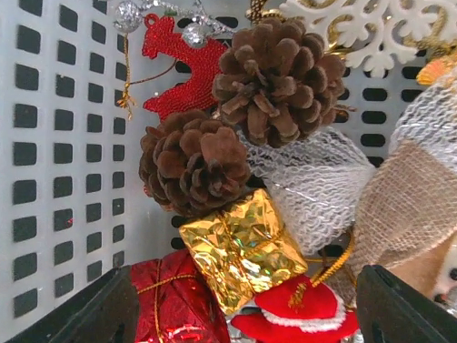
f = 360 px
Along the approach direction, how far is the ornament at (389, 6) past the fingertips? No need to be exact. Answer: Still 6 centimeters.
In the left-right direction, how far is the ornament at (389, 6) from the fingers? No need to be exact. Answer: Close to 5 centimeters right.
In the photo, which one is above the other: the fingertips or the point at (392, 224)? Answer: In the photo, the point at (392, 224) is above the fingertips.
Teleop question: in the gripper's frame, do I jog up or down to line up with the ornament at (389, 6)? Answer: The gripper should go up.
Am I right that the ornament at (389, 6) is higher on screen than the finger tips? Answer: Yes.
